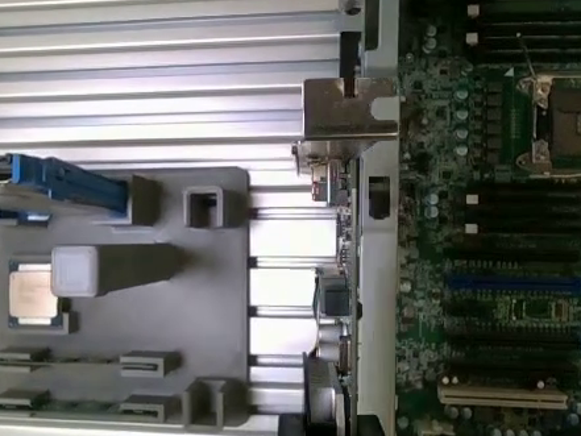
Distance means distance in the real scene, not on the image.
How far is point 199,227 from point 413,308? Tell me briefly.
It's about 17.1 cm.
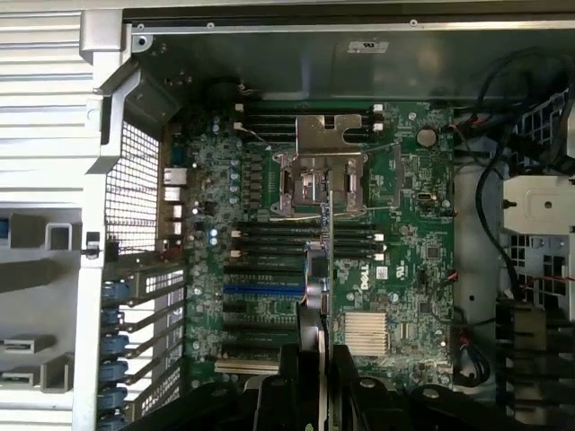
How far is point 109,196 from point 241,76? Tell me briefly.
It's about 17.3 cm.
